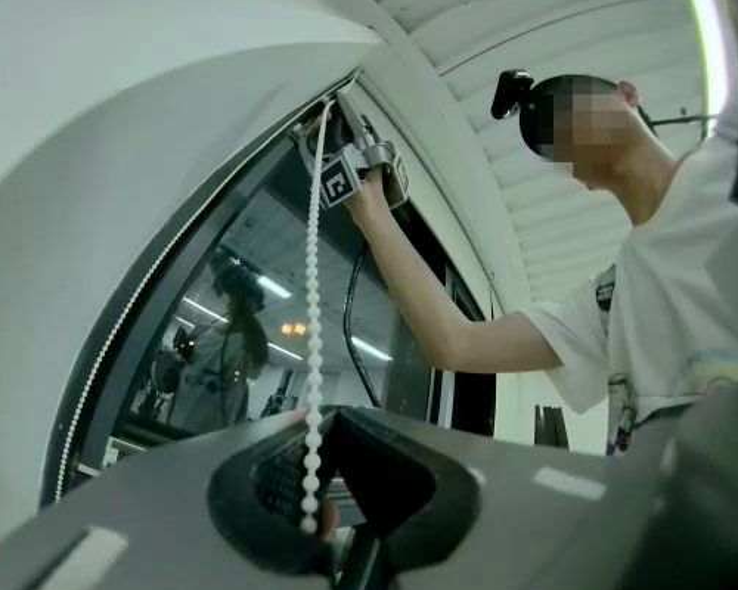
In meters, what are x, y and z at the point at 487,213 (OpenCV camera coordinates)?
(0.763, -0.519, 1.329)

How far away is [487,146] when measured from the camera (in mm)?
1184

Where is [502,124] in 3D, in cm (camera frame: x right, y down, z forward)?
(81.2, -99.4, 106.3)

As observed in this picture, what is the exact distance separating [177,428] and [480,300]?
1447 millimetres

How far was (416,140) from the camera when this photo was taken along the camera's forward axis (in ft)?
3.24

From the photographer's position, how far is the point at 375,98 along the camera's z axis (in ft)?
2.74

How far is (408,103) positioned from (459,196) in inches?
22.67

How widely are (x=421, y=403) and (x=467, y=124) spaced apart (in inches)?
54.73

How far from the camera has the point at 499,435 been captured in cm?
122.3

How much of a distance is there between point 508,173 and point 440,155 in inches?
23.77

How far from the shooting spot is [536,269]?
1.90 m

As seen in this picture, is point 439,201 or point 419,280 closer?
point 419,280

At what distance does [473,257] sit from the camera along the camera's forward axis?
1.40 meters

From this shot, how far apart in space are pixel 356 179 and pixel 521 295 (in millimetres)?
2298

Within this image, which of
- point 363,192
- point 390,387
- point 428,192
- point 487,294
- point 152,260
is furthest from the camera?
point 487,294

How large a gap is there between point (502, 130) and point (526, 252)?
3.522 feet

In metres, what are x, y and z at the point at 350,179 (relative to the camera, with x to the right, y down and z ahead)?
(-0.020, -0.145, 0.261)

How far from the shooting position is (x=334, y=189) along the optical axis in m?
0.27

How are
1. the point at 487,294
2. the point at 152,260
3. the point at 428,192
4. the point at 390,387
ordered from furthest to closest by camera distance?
the point at 487,294, the point at 428,192, the point at 390,387, the point at 152,260

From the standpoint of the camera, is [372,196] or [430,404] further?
[430,404]

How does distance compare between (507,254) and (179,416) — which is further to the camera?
(507,254)

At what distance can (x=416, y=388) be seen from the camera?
27.17 inches

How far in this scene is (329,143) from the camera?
0.31 meters
